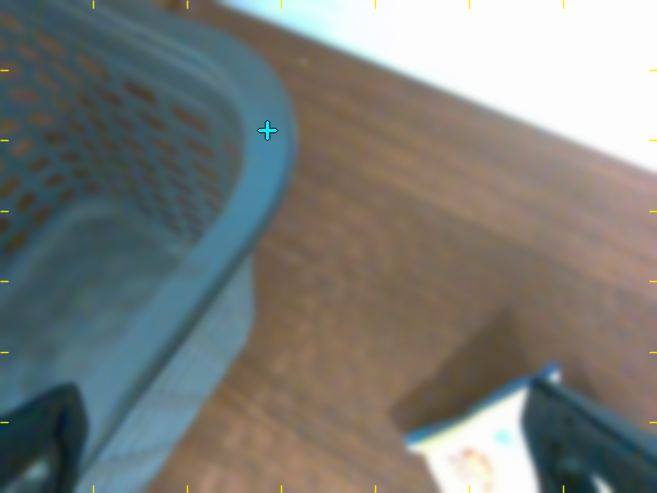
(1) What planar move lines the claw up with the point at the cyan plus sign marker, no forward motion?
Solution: 15 millimeters to the left, 37 millimeters up
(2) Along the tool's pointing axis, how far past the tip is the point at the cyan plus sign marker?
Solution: 103 millimeters
